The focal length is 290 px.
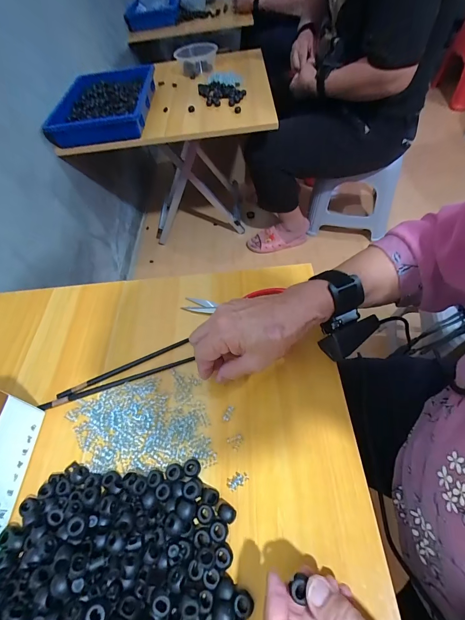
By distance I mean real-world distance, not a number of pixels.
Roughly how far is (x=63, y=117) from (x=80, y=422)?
0.866 metres

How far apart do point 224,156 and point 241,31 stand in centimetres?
70.7

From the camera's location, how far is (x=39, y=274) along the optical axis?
685 mm

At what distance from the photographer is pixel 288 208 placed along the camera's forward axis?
41.82 inches

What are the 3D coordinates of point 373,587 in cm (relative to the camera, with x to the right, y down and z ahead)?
(11.7, 23.2, 24.6)

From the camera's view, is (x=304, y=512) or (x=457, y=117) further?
(x=457, y=117)

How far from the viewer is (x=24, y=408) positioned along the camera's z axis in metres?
0.341

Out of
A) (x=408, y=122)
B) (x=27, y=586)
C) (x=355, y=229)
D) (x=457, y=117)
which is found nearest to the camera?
(x=27, y=586)

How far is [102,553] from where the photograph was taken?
25.3 cm

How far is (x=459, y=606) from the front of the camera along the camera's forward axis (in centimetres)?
25.5

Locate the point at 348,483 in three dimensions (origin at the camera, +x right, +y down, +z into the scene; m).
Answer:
(0.115, 0.171, 0.291)

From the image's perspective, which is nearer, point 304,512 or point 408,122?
point 304,512

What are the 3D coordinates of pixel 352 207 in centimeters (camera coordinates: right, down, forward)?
(53.0, -45.5, 130.4)

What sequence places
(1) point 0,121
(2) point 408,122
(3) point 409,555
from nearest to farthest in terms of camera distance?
(3) point 409,555 < (1) point 0,121 < (2) point 408,122

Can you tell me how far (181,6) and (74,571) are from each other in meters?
2.171

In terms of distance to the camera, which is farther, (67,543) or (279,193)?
(279,193)

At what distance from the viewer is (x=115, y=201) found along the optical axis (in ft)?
3.665

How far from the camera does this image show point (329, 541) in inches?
10.44

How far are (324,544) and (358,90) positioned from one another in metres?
0.882

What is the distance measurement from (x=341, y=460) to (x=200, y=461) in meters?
0.147

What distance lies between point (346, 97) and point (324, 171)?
0.199 metres

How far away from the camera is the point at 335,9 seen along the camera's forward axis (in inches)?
30.43

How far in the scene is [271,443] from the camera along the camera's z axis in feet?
1.031
